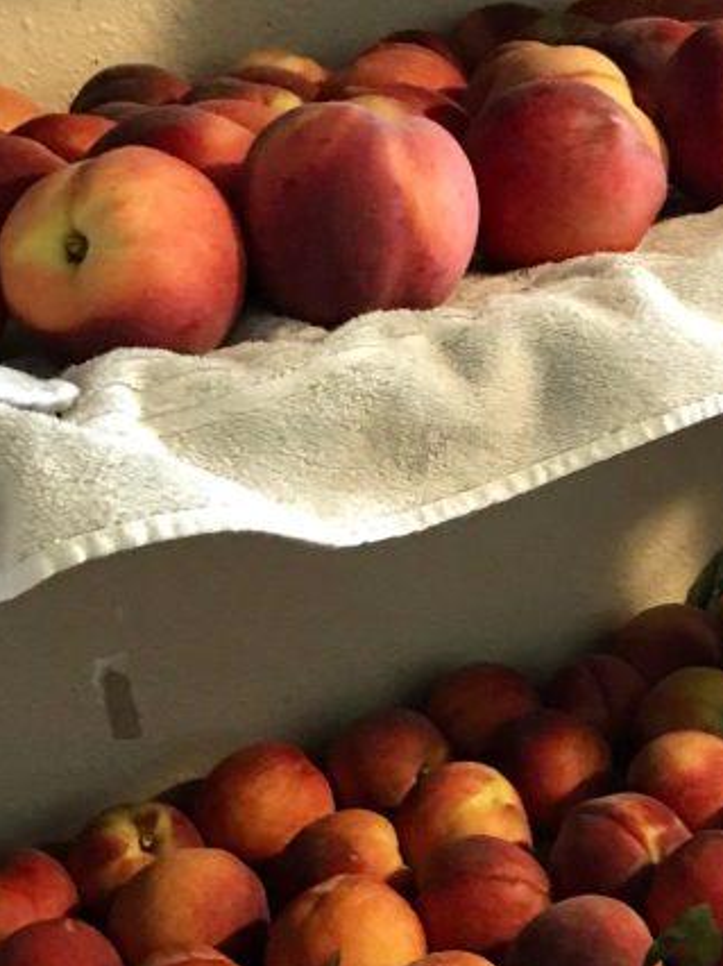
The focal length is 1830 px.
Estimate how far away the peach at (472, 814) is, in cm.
101.8
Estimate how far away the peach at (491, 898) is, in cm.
93.4
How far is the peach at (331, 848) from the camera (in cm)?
99.0
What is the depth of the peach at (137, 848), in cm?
101.6
